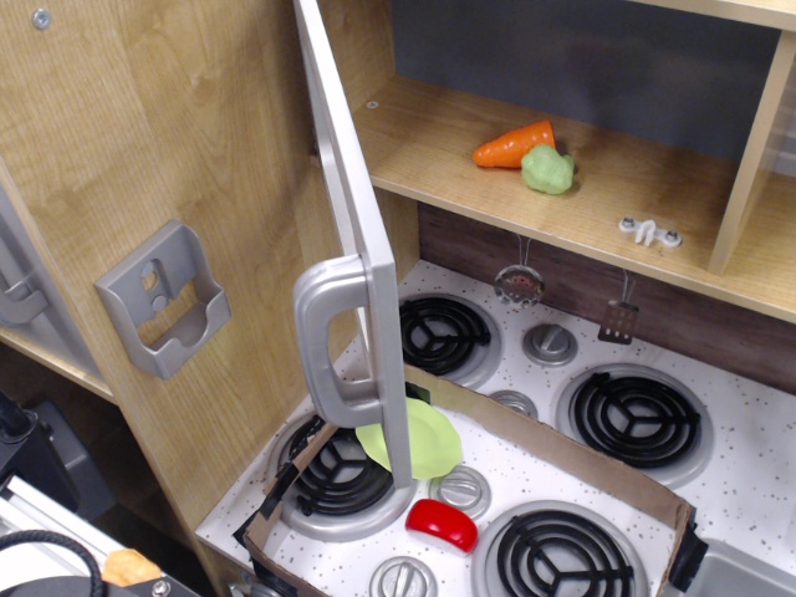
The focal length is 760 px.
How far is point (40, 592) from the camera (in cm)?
27.9
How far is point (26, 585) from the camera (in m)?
0.28
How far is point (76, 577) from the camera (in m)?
0.28
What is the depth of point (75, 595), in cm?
27.8
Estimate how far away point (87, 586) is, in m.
0.28
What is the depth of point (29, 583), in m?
0.28
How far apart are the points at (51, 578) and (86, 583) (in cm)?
1.4
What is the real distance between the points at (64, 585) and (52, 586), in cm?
0.4
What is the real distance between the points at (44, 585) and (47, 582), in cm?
0.1
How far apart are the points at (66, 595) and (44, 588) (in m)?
0.01
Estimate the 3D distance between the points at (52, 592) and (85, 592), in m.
0.01
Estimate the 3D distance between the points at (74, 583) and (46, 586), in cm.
1.0
